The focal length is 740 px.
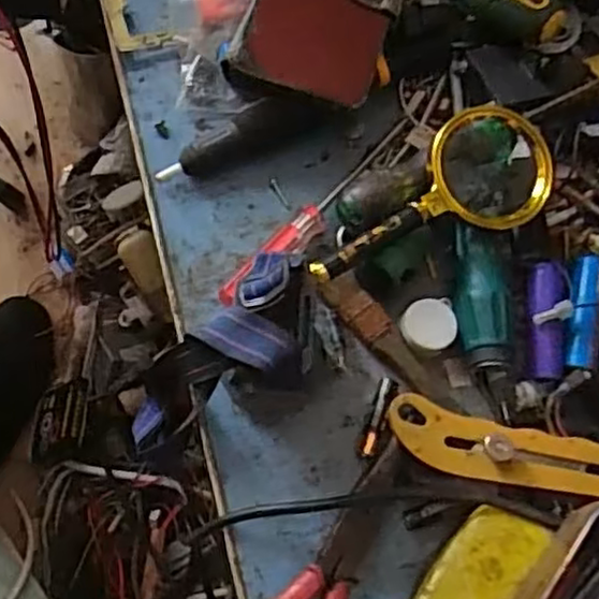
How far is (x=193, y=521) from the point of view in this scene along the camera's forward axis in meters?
0.709

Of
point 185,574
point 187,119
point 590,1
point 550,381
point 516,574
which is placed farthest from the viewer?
point 185,574

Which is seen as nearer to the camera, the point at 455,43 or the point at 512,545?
the point at 512,545

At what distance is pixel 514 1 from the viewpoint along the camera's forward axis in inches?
17.96

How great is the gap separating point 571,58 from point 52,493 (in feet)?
2.086

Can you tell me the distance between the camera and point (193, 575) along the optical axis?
697 millimetres

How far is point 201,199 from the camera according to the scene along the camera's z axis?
1.450ft

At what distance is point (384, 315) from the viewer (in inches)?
16.47

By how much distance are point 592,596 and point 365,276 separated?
18.2 centimetres

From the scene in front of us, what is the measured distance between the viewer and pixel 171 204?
43.8 cm

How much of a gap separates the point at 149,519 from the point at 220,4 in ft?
1.619

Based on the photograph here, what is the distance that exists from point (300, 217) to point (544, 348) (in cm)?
14.9

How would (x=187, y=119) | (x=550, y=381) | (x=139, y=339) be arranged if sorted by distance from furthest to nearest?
1. (x=139, y=339)
2. (x=187, y=119)
3. (x=550, y=381)

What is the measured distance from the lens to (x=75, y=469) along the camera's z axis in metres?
0.763

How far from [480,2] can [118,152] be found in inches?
19.17

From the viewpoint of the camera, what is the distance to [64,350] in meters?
0.863

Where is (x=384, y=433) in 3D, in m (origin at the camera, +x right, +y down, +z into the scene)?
(0.043, 0.069, 0.397)

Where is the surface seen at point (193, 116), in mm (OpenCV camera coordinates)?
(-67, -115, 456)

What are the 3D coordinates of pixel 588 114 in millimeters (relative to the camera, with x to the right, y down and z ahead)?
(175, -114, 474)

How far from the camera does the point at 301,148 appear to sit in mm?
460

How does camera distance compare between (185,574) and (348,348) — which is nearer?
(348,348)

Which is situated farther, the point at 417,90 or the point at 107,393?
the point at 107,393

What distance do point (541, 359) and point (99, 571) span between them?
1.702 ft
